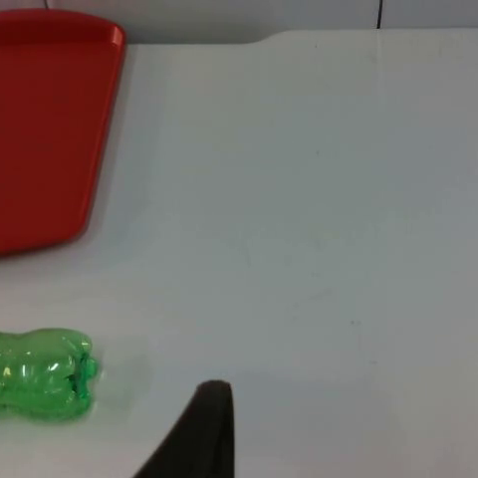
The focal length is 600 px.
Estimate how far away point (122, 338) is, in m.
0.460
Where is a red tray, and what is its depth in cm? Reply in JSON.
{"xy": [31, 75], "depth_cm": 68.9}
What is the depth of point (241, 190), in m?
0.557
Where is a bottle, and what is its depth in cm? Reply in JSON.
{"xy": [35, 373], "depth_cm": 39.7}
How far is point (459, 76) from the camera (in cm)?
65.4
